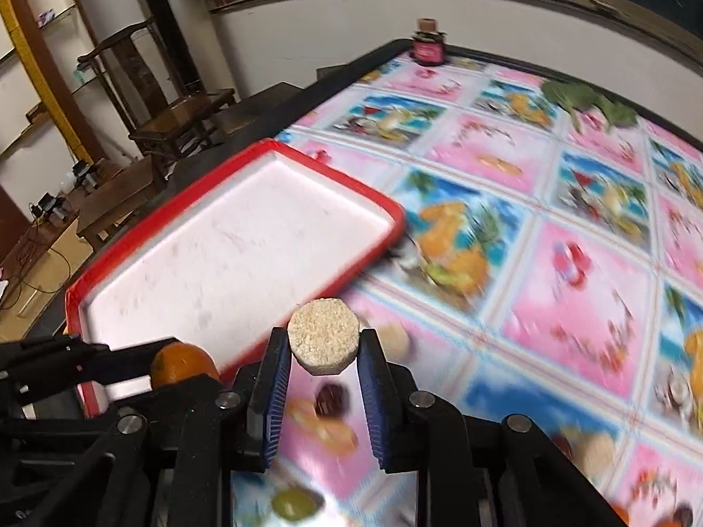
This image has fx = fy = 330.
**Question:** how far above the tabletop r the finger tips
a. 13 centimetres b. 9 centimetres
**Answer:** b

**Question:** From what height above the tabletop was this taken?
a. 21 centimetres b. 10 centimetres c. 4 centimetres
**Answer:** a

